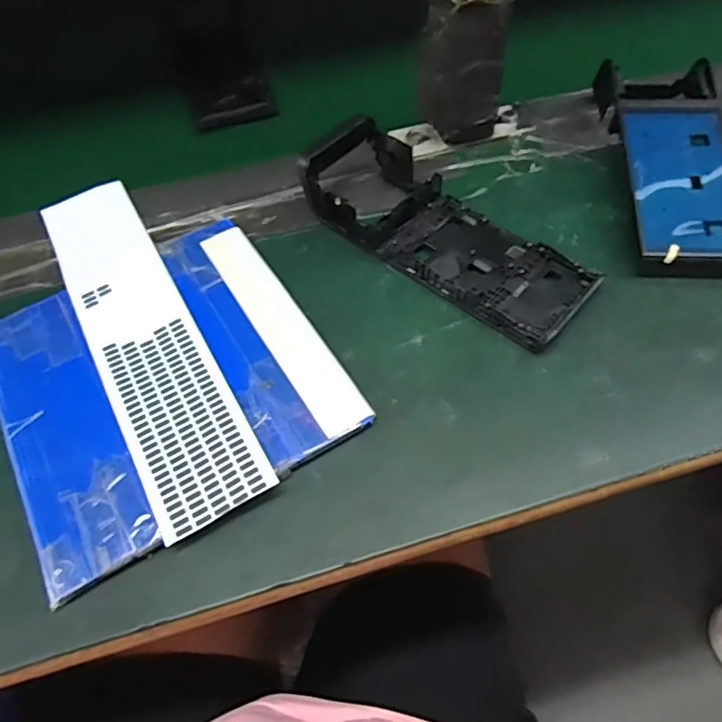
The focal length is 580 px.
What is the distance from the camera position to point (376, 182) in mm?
465

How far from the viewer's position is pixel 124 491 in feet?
1.052

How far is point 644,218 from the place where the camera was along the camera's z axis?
0.397 m

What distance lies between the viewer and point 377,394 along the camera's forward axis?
353 millimetres

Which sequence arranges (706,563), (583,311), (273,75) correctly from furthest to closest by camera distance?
(706,563) > (273,75) > (583,311)

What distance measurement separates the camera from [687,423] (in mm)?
338

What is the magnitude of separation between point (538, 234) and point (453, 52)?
145 mm

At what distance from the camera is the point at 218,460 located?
0.325 meters

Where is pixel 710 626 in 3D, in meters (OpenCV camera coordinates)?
(0.556, 0.423, 0.921)

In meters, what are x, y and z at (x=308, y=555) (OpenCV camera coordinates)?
(-0.029, 0.106, 0.314)

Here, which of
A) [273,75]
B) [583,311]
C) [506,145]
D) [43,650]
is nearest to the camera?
[43,650]

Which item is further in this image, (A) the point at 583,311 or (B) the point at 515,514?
(A) the point at 583,311

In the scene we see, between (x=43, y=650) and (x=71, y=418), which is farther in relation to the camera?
(x=71, y=418)

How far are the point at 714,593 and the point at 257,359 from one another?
0.931m

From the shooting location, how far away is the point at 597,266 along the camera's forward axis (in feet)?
1.318

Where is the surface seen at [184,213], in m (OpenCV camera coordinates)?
(-0.138, -0.115, 0.453)

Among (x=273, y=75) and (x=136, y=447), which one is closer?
(x=136, y=447)

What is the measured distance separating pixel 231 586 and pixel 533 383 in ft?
0.686

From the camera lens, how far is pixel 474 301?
1.249ft

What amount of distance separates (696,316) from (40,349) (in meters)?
0.431

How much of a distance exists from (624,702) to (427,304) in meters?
0.829

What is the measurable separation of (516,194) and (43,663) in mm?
426

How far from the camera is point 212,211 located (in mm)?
450
